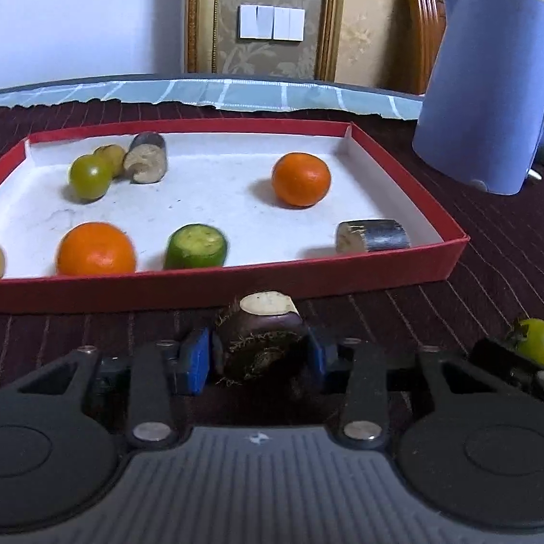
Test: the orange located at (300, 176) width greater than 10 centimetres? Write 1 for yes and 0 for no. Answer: 0
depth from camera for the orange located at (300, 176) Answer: 24.0 centimetres
